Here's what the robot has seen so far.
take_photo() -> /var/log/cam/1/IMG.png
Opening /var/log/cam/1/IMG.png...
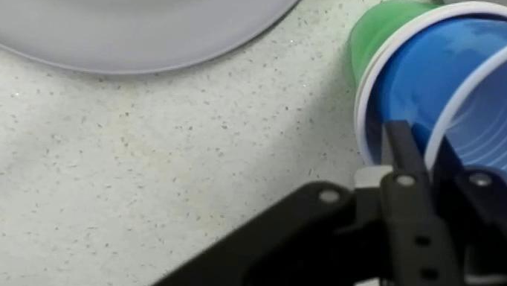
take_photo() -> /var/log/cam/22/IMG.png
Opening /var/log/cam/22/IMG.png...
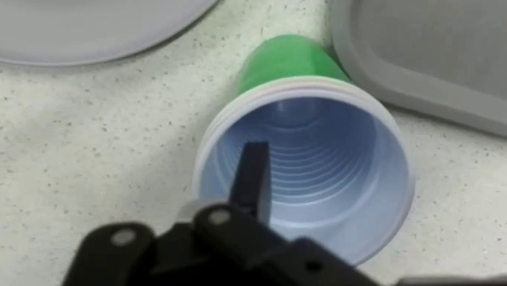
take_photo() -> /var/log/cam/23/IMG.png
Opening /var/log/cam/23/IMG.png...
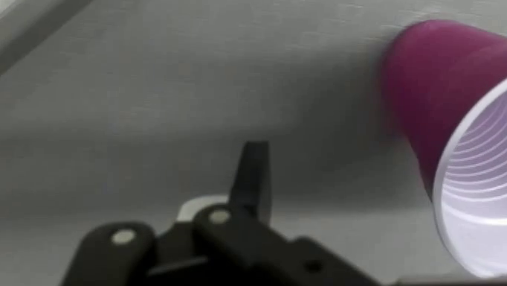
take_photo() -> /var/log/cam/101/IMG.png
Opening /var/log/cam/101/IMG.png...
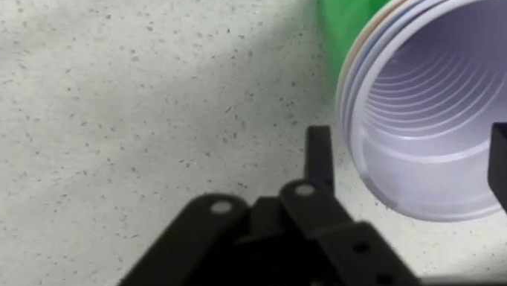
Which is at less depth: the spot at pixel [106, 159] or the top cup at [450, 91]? top cup at [450, 91]
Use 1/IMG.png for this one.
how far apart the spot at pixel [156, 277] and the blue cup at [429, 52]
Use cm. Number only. 29.4
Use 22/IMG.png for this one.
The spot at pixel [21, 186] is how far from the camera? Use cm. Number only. 38.5
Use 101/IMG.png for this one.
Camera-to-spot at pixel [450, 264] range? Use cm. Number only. 43.2
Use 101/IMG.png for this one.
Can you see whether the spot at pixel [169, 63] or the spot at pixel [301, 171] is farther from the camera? spot at pixel [301, 171]
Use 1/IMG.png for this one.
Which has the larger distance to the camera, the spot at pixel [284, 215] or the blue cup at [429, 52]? blue cup at [429, 52]
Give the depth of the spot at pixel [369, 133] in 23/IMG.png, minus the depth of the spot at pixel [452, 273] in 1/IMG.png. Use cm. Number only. 22.4
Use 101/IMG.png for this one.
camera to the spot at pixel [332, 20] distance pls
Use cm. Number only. 24.8
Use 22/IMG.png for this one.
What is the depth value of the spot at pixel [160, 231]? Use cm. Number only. 40.4
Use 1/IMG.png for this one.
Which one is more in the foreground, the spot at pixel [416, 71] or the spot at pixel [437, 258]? spot at pixel [437, 258]
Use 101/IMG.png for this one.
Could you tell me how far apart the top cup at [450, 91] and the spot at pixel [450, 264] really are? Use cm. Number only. 23.3
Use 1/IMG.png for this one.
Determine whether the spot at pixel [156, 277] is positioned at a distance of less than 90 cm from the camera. Yes
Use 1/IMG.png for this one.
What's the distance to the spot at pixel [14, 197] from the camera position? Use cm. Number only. 37.3
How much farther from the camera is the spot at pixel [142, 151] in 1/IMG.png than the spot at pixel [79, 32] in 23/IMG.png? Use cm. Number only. 8.5
